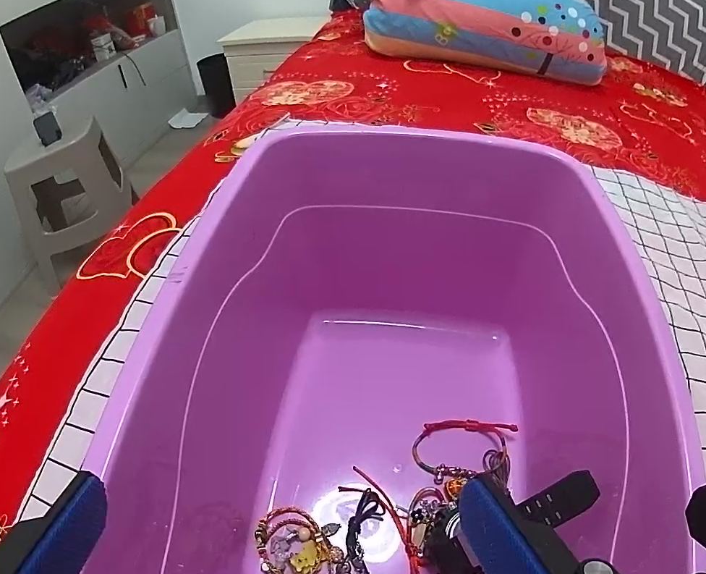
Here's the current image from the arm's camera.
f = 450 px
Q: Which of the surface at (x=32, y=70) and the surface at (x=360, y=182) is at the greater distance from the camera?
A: The surface at (x=32, y=70)
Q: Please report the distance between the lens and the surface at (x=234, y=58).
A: 160.3 centimeters
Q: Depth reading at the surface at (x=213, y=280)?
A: 23.9 centimeters
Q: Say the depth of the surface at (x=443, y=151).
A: 31.9 centimeters
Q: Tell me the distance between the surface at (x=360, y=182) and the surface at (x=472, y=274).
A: 12.6 centimeters
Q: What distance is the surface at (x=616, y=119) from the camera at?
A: 88.2 centimeters
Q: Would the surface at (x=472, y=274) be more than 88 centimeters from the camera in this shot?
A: No
